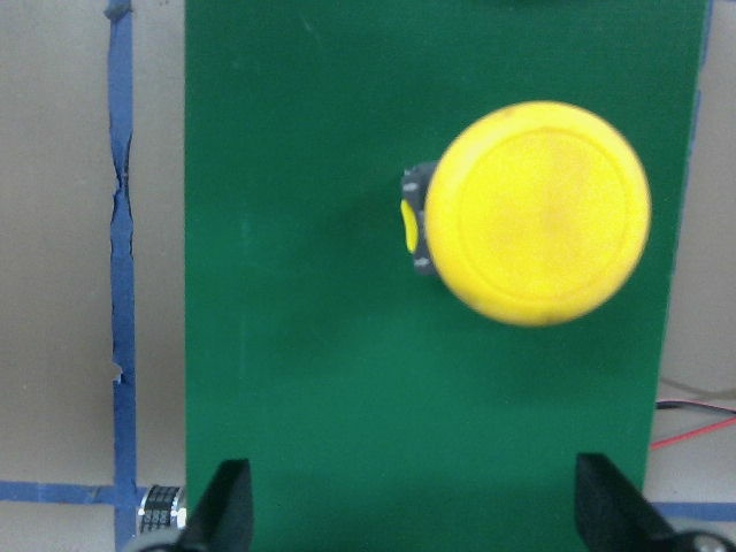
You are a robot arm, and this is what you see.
What's the depth to pixel (112,35)? Answer in a sentence.
I'd estimate 21.6 cm.
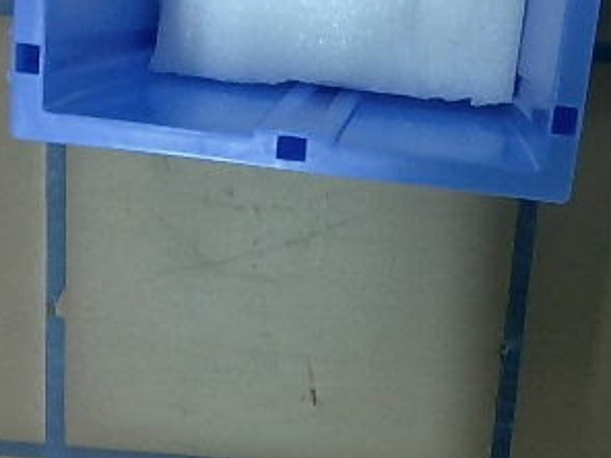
What's the depth to pixel (564,333)? Answer in a sentence.
I'd estimate 49.2 cm.
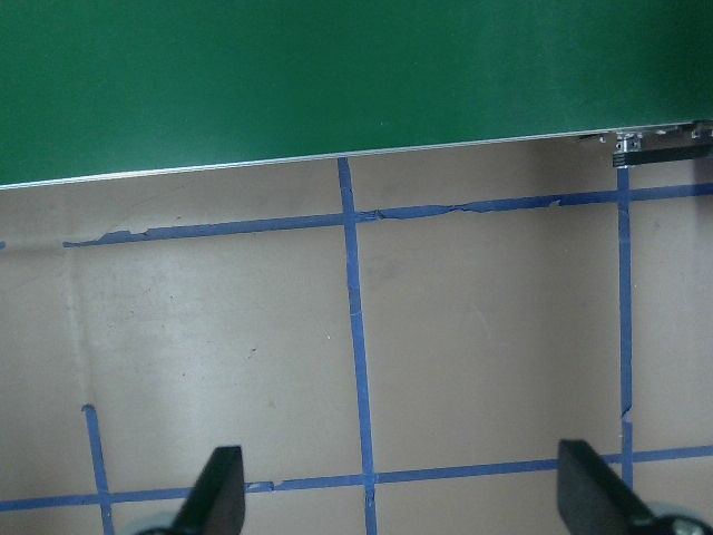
What's the depth to pixel (217,409)? Answer in a sentence.
I'd estimate 46.6 cm.
